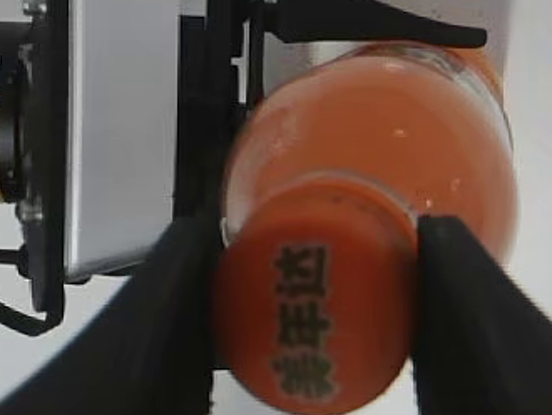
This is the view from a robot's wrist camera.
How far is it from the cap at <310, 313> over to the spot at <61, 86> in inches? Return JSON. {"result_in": 3.5}
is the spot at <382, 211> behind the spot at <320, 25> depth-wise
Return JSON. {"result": false}
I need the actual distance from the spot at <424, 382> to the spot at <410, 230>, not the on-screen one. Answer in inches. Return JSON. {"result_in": 0.8}
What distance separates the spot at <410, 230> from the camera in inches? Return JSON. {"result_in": 4.4}
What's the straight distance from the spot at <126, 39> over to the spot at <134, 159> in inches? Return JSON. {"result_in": 1.0}
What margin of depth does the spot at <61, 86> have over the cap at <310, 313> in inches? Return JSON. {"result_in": 2.5}
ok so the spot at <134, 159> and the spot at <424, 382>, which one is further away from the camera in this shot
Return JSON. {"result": "spot at <134, 159>"}
